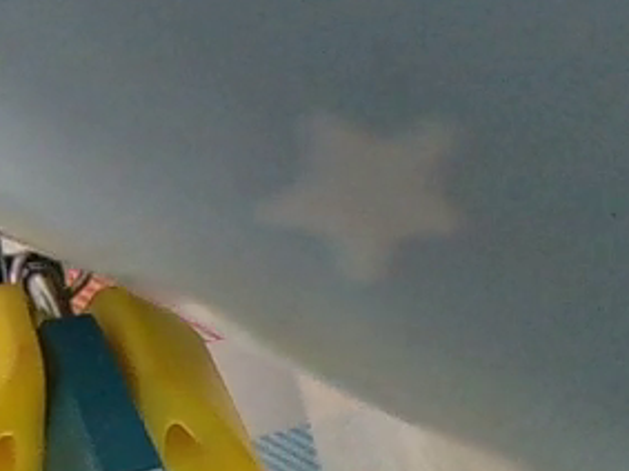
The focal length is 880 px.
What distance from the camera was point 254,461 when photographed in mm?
116

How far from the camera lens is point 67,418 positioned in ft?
0.32

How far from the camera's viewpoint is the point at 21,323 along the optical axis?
102 millimetres

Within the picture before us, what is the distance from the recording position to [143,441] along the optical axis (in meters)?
0.10

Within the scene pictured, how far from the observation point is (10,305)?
10.4 cm
